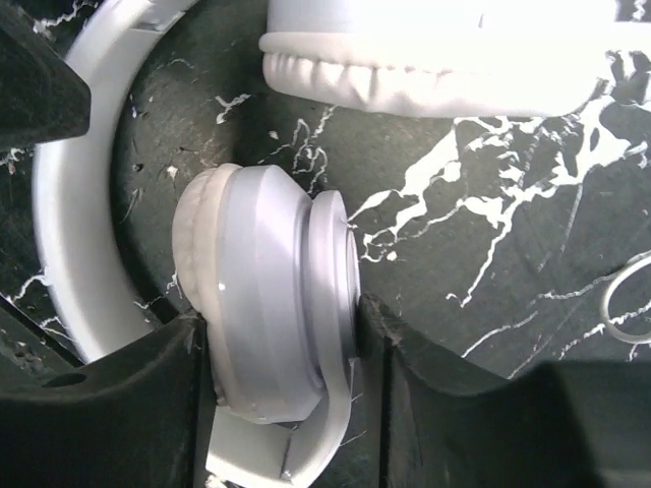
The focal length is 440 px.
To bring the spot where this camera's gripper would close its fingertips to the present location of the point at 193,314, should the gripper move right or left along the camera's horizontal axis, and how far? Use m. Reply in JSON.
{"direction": "left", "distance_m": 0.024}

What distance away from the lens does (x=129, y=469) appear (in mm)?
64

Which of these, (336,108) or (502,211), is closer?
(336,108)

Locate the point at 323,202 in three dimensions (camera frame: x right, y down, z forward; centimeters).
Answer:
(-0.1, -1.2, 13.4)

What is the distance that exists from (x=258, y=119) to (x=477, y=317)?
0.13 metres

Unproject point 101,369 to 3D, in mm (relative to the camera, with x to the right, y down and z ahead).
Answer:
(-41, 23, 78)

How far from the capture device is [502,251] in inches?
7.79

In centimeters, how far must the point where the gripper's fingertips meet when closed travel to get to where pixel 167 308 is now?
7.7

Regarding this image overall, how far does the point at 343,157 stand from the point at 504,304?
0.342ft

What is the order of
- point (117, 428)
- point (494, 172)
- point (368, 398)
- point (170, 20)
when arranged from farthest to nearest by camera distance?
point (494, 172) → point (170, 20) → point (368, 398) → point (117, 428)

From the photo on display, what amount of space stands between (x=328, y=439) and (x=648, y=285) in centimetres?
17.0

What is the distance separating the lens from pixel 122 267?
18.6cm

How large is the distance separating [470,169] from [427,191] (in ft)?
0.06

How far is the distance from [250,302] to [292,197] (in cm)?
3.4

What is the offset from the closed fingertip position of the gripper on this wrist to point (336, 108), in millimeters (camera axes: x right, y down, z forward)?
(15, -71, 21)

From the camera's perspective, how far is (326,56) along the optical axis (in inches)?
4.98

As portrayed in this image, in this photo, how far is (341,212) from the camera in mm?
139

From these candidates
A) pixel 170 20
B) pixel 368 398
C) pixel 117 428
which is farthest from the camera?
pixel 170 20

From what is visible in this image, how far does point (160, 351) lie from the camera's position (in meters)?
0.09

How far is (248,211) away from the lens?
11.9 centimetres

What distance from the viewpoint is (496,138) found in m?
0.18

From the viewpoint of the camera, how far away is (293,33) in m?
0.13

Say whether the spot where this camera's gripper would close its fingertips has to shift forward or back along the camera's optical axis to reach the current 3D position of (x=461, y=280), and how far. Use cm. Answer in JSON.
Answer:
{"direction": "forward", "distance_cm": 5.3}

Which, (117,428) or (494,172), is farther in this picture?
(494,172)

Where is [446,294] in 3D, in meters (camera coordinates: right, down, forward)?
(0.055, 0.023, 0.204)

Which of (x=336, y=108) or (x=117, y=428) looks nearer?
(x=117, y=428)

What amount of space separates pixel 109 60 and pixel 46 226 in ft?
0.19
